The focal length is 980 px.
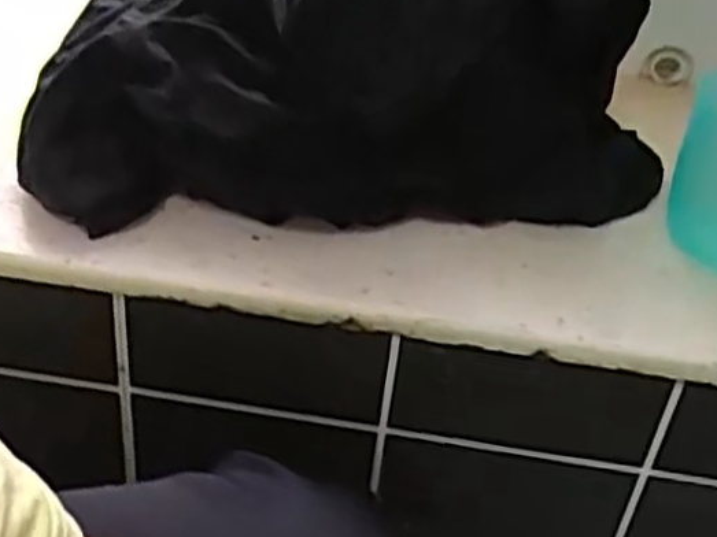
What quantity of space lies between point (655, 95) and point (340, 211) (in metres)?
0.340

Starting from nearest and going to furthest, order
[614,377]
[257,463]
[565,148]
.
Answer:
[257,463] < [614,377] < [565,148]

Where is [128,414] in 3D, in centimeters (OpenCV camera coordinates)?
(-13.3, 8.4, 57.2)

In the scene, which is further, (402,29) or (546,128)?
(546,128)

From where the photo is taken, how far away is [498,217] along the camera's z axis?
575 millimetres

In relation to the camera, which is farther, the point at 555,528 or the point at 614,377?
the point at 555,528

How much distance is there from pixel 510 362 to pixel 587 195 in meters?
0.124

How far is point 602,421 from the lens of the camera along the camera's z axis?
530 millimetres

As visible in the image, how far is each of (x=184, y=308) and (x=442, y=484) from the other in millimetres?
187

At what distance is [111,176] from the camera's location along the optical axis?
50.4 centimetres

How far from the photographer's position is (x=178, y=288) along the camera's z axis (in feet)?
1.682

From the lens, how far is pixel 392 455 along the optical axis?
57.0cm

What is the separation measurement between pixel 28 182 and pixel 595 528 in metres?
0.382

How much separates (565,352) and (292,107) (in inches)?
7.51

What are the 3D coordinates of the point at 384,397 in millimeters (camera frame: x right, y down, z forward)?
(14, 71, 543)

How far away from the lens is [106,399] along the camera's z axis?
1.860ft

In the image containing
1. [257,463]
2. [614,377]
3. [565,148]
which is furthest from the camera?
[565,148]

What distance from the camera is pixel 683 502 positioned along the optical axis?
0.564 meters

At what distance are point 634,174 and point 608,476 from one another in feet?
0.583

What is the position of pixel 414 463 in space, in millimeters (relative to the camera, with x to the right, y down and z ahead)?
(33, 113, 571)

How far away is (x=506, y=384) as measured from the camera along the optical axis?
0.523m

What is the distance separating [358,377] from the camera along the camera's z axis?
1.750 feet

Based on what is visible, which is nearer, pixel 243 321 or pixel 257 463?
pixel 257 463
